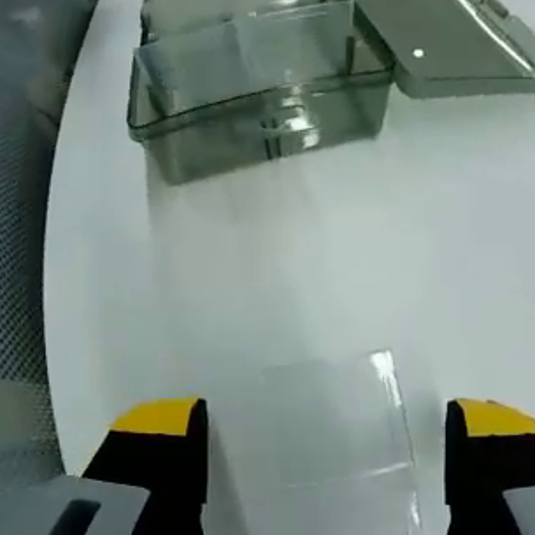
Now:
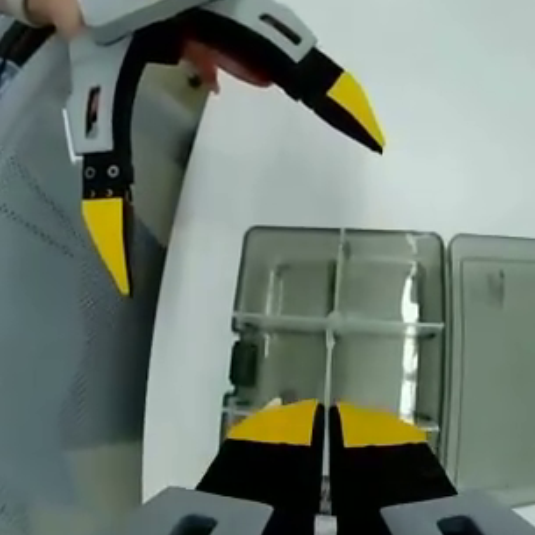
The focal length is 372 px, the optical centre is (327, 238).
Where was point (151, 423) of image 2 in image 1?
[57, 190]
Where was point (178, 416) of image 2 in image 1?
[87, 166]
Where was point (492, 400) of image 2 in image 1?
[403, 23]
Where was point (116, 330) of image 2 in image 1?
[25, 152]
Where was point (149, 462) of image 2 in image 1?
[52, 236]
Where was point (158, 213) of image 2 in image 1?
[68, 61]
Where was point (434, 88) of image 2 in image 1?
out of view
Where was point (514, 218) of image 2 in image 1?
out of view
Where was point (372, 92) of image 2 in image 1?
out of view
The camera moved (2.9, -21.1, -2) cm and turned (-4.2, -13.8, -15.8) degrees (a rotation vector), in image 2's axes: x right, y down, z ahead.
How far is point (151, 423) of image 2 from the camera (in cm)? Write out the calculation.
Match in image 1: (57, 190)
Lens distortion: too large to triangulate
Depth by eye ≈ 22.2 cm
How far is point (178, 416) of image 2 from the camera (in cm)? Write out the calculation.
Match in image 1: (87, 166)
Lens distortion: too large to triangulate
Depth by eye ≈ 22.3 cm
